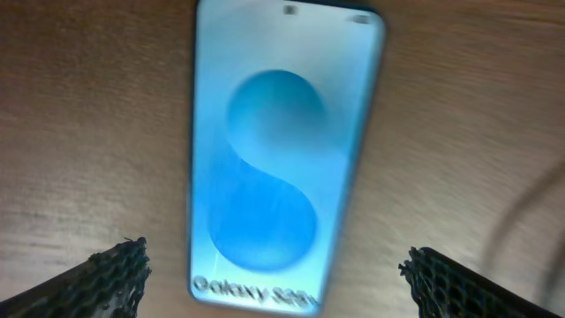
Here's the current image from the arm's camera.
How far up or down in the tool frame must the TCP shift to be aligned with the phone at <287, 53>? 5.9 cm up
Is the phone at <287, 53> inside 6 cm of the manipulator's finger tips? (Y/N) N
